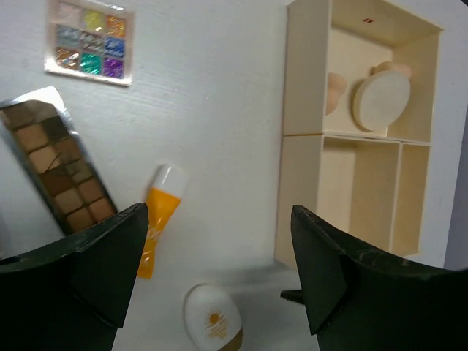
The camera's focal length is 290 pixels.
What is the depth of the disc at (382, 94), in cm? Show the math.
Actual span ≈ 8.5 cm
Edges: (366, 128), (394, 72)
Apparent span = √((394 − 366)² + (128 − 72)²) = 63 px
Depth = focal length × actual span ÷ apparent span = 290 × 8.5 ÷ 63 = 39.1 cm
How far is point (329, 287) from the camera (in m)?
0.092
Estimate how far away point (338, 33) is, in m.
0.402
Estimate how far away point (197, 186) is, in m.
0.324
